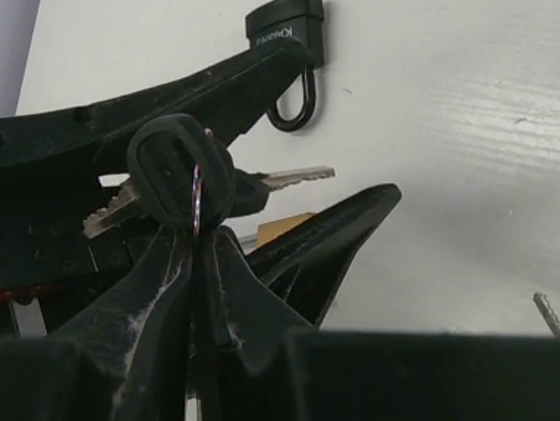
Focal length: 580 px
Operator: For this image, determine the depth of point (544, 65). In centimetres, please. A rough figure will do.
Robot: 30
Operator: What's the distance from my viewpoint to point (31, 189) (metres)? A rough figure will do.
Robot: 0.19
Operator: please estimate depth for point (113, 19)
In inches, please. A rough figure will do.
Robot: 22
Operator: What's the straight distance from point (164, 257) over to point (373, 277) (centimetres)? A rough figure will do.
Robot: 25
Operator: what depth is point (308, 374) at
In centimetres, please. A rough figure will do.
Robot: 3
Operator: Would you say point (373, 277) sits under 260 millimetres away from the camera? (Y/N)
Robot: N
